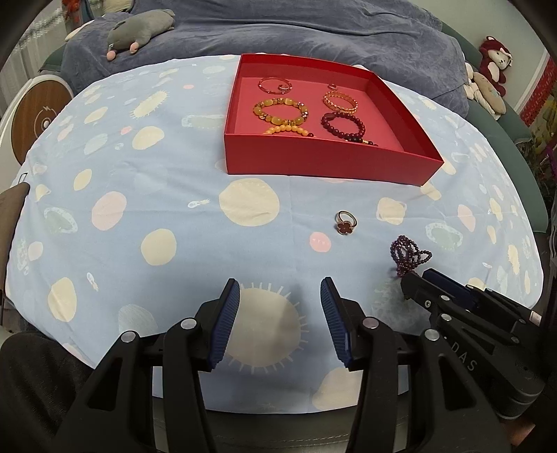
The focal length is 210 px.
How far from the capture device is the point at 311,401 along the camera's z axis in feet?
0.384

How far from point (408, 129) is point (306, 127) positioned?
148 millimetres

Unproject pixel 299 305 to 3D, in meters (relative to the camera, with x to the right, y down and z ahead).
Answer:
(0.015, 0.059, 0.152)

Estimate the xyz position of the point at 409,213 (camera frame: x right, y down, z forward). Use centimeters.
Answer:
(14.4, -1.4, 20.5)

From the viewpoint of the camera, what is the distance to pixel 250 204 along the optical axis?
186 millimetres

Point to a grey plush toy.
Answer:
(139, 29)

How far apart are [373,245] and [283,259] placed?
8.5 centimetres

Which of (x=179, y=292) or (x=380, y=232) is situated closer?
(x=179, y=292)

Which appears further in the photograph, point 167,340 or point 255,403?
point 255,403

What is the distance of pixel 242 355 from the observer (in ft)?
0.425

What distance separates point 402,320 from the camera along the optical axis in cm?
15.1

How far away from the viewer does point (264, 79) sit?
298mm

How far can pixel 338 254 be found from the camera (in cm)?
17.5

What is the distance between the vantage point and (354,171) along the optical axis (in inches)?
7.99

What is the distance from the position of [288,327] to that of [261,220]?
3.52 inches

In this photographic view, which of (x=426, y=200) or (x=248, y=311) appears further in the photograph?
(x=426, y=200)

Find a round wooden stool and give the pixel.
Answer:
(38,118)

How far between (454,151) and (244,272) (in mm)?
437

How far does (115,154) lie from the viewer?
0.199 metres

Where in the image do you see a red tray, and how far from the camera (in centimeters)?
(327, 161), 18.9 centimeters

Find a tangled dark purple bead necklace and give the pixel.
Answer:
(409, 256)

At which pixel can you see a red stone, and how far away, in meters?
(344,223), 0.186 meters
